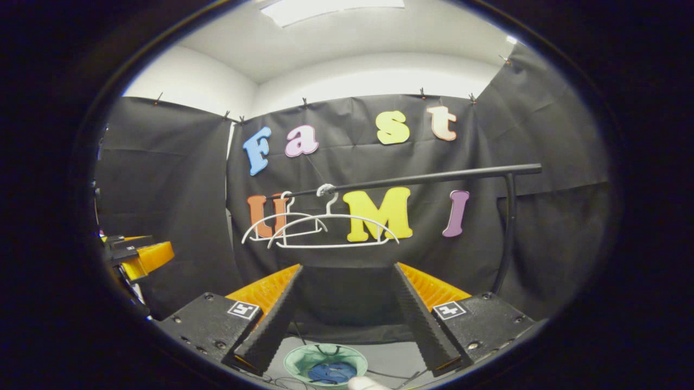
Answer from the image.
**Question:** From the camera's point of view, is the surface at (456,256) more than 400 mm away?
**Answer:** Yes

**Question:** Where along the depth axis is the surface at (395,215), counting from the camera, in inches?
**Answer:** 34.3 in

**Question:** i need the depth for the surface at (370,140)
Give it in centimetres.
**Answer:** 96.1 cm

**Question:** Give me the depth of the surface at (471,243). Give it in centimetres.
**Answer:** 77.9 cm

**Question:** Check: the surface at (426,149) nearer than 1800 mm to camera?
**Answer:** Yes

